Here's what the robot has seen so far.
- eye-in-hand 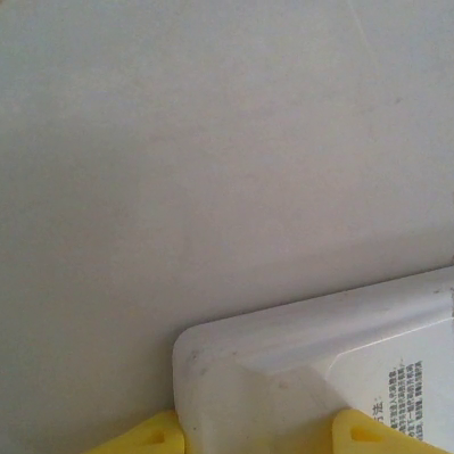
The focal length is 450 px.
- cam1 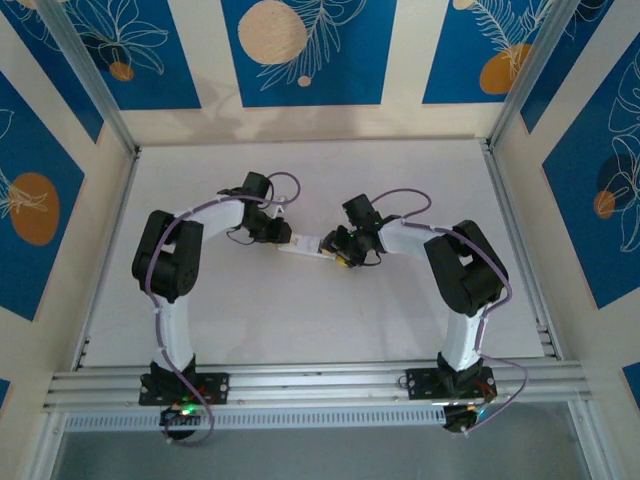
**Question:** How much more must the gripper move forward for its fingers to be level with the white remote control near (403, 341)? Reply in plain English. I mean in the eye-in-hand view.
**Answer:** The approach depth from the fingertips to the white remote control near (403, 341) is about 0.6 cm.

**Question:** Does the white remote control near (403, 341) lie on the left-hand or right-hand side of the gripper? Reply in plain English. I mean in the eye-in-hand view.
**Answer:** With respect to the fingers, the white remote control near (403, 341) is located on the right.

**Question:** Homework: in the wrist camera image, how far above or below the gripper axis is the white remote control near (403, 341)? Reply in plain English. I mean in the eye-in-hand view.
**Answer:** To bring the jaws onto the white remote control near (403, 341) vertically in the wrist view, the gripper should travel 2.1 cm up.

